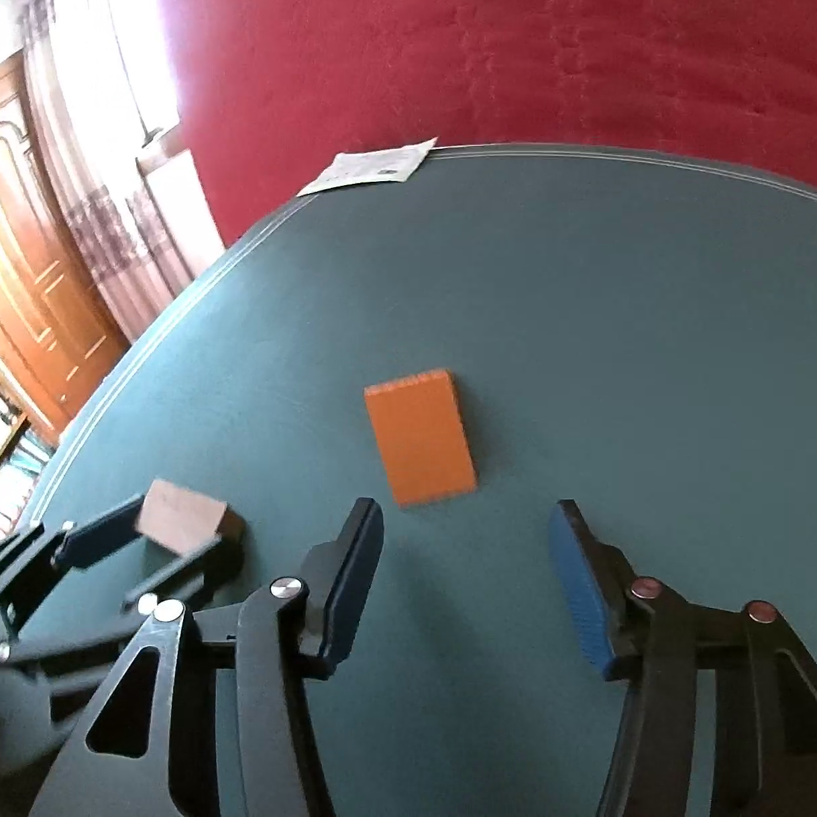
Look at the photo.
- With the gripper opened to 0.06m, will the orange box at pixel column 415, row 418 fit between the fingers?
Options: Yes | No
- Yes
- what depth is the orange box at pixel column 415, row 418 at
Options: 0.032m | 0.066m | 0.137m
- 0.137m
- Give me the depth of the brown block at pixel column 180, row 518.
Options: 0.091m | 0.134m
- 0.134m
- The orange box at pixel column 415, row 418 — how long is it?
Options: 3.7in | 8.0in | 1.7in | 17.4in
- 1.7in
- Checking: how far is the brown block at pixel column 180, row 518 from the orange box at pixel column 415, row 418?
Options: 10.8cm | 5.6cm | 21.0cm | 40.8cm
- 10.8cm
